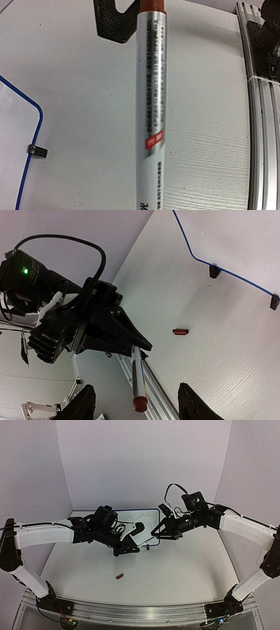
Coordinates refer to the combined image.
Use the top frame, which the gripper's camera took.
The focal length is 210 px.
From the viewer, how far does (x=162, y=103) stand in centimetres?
6.8

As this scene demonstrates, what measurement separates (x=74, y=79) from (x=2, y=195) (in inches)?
9.36

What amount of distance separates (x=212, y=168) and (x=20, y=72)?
0.41 metres

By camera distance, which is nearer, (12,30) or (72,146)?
(72,146)

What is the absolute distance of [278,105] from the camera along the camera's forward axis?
0.35 meters

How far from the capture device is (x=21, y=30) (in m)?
0.45

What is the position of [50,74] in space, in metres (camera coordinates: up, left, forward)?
(0.060, 0.176, 0.375)

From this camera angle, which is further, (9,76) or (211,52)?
(211,52)

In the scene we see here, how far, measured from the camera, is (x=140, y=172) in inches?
2.66

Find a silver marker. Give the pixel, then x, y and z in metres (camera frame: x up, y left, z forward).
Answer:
(152, 113), at (-0.003, -0.004, 0.066)

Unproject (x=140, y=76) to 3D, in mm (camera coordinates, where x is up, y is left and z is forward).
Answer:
(9, 0, 67)

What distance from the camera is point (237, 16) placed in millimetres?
520

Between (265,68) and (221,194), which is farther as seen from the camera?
(265,68)

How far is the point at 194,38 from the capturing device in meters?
0.45

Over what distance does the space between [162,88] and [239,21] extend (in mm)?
566

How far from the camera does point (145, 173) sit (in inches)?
2.63

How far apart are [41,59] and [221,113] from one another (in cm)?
37.7

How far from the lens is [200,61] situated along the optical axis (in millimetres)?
412
